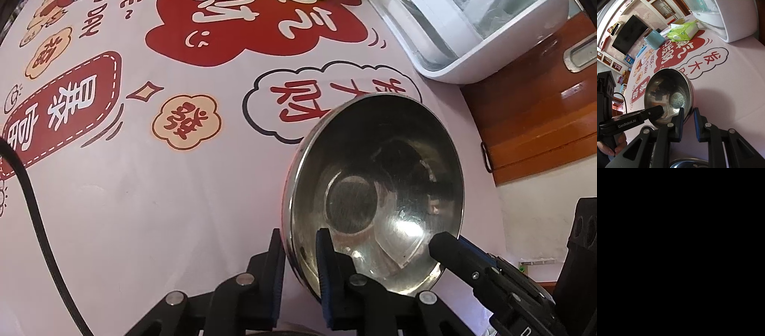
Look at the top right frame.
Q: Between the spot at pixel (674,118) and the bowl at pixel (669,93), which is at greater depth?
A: That's the bowl at pixel (669,93).
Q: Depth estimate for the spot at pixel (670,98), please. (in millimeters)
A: Its depth is about 179 millimeters.
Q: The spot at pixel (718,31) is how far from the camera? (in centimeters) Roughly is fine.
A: I'd say 19 centimeters.
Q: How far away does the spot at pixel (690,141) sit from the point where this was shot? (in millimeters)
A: It's about 150 millimeters away.
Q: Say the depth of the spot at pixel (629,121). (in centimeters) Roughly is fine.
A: Looks like 9 centimeters.
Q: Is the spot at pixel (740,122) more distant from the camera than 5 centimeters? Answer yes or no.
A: yes
